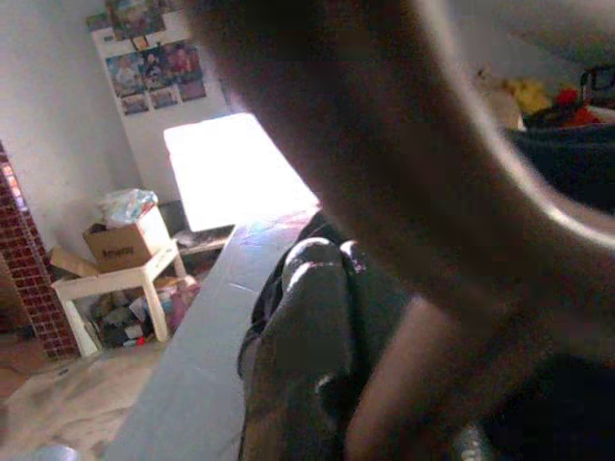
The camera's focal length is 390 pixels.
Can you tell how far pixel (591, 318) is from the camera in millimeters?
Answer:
approximately 53 millimetres
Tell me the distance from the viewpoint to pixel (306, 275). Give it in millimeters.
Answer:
approximately 72 millimetres
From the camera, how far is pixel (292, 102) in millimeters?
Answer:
approximately 56 millimetres
